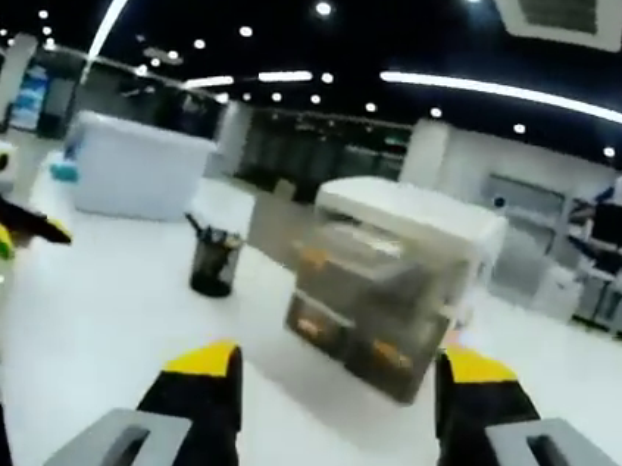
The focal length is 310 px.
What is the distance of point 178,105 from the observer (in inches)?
239.53

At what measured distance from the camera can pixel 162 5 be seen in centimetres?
336.5

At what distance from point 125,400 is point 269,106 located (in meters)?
6.504

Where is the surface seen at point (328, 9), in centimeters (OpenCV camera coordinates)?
(12.4, -229.0, 261.7)

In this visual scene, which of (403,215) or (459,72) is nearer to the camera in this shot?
(403,215)

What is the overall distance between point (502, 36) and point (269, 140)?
4.790 metres

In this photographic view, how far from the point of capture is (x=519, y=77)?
2684mm

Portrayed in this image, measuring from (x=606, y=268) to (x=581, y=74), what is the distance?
199.2 centimetres

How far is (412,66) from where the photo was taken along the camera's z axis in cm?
361.1

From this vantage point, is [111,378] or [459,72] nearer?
[111,378]

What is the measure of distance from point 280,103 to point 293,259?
20.301 feet

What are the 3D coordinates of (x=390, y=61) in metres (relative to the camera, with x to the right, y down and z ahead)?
(1.036, -2.321, 3.659)

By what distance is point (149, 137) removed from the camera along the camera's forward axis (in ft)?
2.248

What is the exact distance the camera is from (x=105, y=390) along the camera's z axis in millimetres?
232

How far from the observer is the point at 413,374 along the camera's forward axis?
1.081 feet

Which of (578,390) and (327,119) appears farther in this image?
(327,119)

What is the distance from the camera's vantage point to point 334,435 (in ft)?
0.896
